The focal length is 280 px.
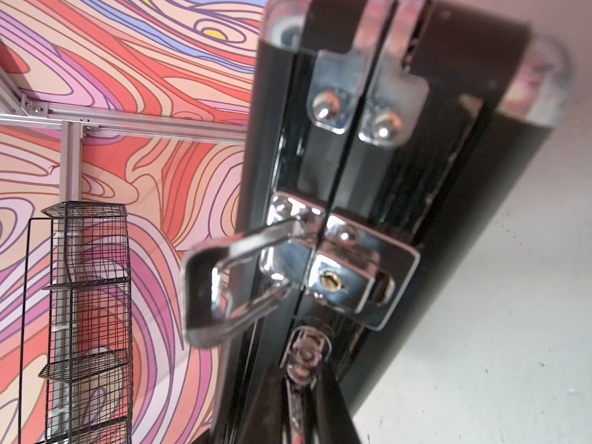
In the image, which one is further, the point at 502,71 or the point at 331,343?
the point at 331,343

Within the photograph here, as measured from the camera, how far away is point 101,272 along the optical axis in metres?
0.548

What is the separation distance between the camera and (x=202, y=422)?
1.988 ft

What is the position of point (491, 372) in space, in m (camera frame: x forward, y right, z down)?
(0.194, 0.133, 0.096)

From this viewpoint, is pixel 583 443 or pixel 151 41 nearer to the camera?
pixel 583 443

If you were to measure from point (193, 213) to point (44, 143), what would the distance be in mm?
305

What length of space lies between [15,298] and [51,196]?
7.10 inches

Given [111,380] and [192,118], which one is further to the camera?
[192,118]

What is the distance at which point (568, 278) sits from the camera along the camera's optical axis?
0.511 feet

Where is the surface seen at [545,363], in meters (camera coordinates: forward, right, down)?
(0.166, 0.146, 0.077)

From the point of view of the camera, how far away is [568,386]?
157 millimetres

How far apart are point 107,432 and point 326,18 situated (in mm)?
699

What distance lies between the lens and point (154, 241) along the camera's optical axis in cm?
61.7

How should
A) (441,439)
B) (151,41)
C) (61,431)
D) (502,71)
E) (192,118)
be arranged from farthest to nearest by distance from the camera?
(192,118), (61,431), (151,41), (441,439), (502,71)

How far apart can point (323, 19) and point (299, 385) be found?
8.8 cm

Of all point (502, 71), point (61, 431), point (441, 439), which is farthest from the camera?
point (61, 431)

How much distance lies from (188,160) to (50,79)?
10.64 inches

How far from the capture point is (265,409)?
0.071 m

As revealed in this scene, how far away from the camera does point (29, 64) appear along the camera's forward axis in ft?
1.496

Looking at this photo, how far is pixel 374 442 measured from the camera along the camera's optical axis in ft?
1.001

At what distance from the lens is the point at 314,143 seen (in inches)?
2.67

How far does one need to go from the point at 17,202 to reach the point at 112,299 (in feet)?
0.787

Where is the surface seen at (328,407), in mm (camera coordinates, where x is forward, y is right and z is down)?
(73, 8, 44)
